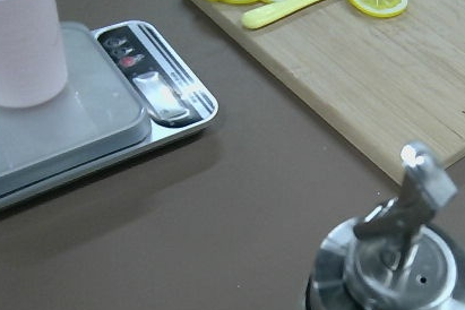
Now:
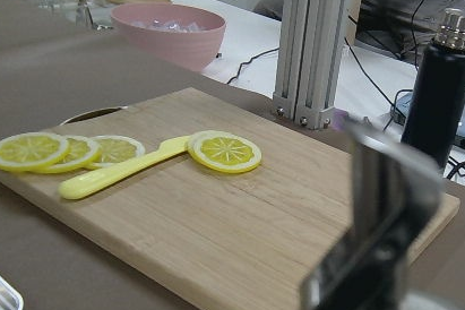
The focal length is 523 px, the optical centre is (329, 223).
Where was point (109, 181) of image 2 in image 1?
[278, 15]
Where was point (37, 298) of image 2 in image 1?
[225, 104]
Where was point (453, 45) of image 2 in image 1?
out of view
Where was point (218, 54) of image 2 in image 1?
out of view
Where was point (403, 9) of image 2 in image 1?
out of view
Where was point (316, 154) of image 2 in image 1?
[459, 5]
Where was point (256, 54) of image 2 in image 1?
out of view
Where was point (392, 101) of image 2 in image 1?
out of view
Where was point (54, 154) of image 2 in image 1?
out of view
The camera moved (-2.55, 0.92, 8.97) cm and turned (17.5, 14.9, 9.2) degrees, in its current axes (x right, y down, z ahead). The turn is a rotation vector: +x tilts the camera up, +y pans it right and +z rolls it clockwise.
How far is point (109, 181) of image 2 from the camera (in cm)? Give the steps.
Same point in image 1: (278, 15)
Lens distortion: small
With the camera's turn undone = (278, 15) rotated by (-17.5, -14.9, -9.2) degrees = (121, 199)
Shift in y = 199 − 181 = 18 px
Pixels from centre = 199 − 223 = -24 px
Depth = (focal length × move down − pixels from centre × move ahead) ÷ shift = (523 × 0.92 − (-24) × 8.97) ÷ 18 = (481.16 − (-215.28)) ÷ 18 = 696.44 ÷ 18 = 38.7 cm
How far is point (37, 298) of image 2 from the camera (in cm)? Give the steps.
Same point in image 1: (225, 104)
Lens distortion: small
With the camera's turn undone = (225, 104) rotated by (-17.5, -14.9, -9.2) degrees = (69, 294)
Shift in x = 69 − 37 = 32 px
Pixels from centre = 69 − 329 = -260 px
Depth = (focal length × move right − pixels from centre × move ahead) ÷ shift = (523 × (-2.55) − (-260) × 8.97) ÷ 32 = (-1333.65 − (-2332.2)) ÷ 32 = 998.55 ÷ 32 = 31.2 cm
